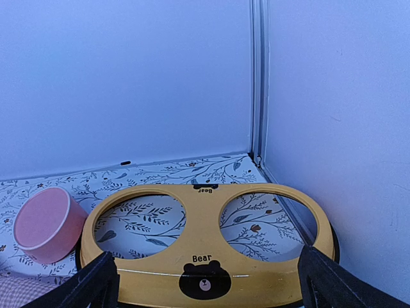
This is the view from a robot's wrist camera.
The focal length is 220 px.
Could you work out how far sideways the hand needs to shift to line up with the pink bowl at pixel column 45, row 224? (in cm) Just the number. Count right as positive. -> -23.1
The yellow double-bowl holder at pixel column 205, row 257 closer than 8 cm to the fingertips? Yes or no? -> No
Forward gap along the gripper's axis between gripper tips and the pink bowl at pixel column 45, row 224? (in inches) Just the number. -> 4.5
